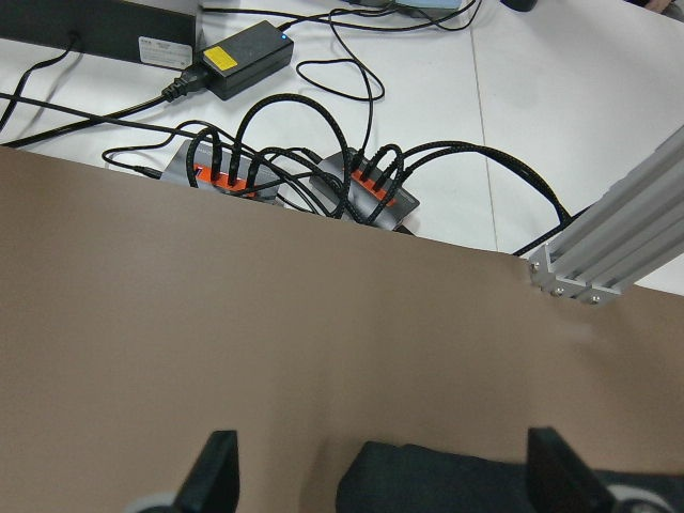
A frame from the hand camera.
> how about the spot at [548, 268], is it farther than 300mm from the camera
yes
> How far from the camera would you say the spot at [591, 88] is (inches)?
It's roughly 27.6in from the lens.
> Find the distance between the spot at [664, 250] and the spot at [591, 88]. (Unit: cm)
That's roughly 45.0cm.
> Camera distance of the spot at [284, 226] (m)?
Roughly 0.369m from the viewpoint.
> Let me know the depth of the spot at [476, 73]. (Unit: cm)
About 64.5cm.
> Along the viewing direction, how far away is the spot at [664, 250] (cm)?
I'd say 34.2cm.
